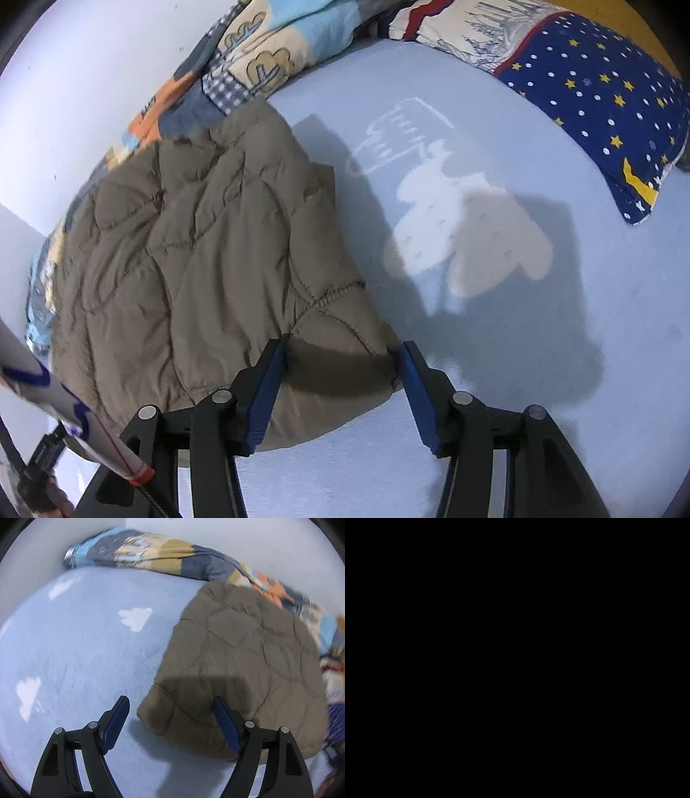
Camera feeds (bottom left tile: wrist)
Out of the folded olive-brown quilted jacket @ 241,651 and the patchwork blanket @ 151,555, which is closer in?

The folded olive-brown quilted jacket.

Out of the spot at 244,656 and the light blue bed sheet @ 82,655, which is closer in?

The spot at 244,656.

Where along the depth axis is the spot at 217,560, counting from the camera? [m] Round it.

0.34 m.

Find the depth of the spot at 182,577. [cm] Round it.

42 cm.

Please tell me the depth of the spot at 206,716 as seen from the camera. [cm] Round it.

11 cm.

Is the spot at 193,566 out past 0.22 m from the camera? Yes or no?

Yes.

